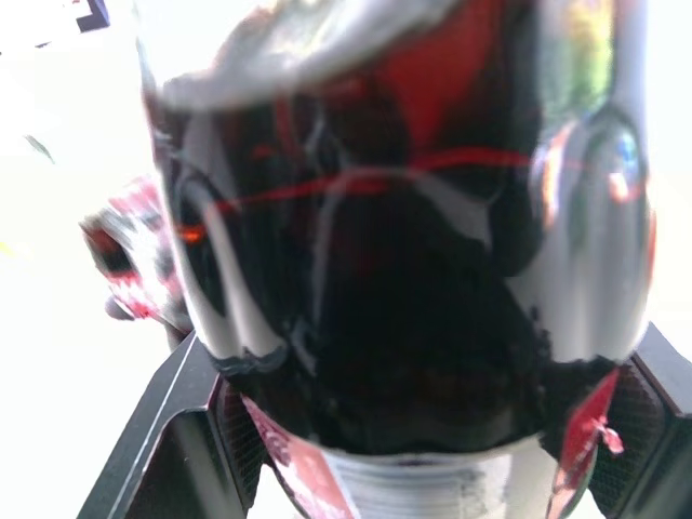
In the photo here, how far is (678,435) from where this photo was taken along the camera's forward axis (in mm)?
57

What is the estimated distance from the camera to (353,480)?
0.190 ft

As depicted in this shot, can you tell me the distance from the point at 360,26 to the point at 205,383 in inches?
2.06

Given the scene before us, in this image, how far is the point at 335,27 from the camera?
4.7 cm

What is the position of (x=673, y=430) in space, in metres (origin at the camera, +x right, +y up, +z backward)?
(0.045, -0.023, -0.057)

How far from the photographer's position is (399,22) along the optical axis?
4.5 cm

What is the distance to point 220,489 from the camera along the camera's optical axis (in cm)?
6.6

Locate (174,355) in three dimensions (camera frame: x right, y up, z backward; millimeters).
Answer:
(-27, -16, -69)

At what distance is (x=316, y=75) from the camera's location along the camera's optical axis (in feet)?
0.16

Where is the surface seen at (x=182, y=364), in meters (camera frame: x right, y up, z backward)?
(-0.025, -0.017, -0.067)

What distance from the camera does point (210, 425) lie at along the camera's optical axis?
0.06m

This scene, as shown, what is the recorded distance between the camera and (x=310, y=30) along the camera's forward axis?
4.8 cm

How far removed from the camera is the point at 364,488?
0.06 metres
